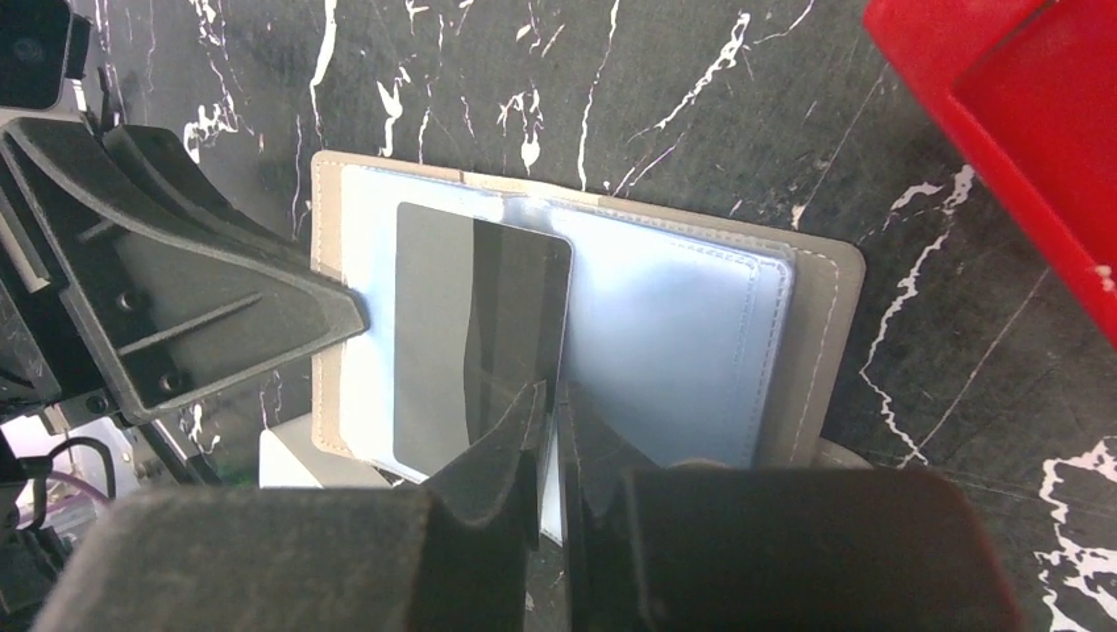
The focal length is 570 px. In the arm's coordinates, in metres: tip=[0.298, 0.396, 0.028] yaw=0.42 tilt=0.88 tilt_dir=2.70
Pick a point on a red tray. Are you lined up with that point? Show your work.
Red tray: pixel (1049, 125)
Going straight down, the gripper lands at: (577, 382)
Gap right in the image ≈ 0.090 m
Gap up in the image ≈ 0.062 m
Image right, in the arm's axes = (cos(yaw), sin(yaw)) = (cos(0.42), sin(0.42)) = (0.913, 0.408)
Image up, in the arm's axes = (-sin(yaw), cos(yaw)) = (-0.408, 0.913)
Move = gap right * image right + gap up * image up = 0.090 * (0.913, 0.408) + 0.062 * (-0.408, 0.913) = (0.057, 0.093) m
Target = tip + move = (0.298, 0.396) + (0.057, 0.093) = (0.355, 0.489) m
Distance to move = sqrt(0.057^2 + 0.093^2) = 0.109 m
Lined up (within 0.02 m)? 0.109 >= 0.02, so no
